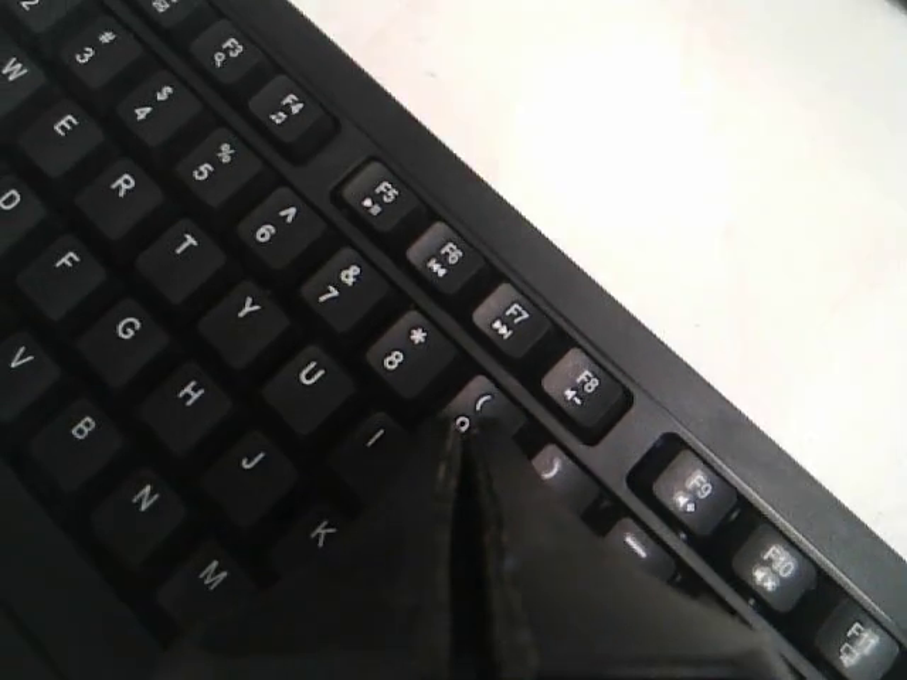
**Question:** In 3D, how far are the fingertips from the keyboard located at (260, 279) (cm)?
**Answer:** ~6.3 cm

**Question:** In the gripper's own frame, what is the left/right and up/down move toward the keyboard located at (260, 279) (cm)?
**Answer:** left 4.1 cm; up 2.9 cm

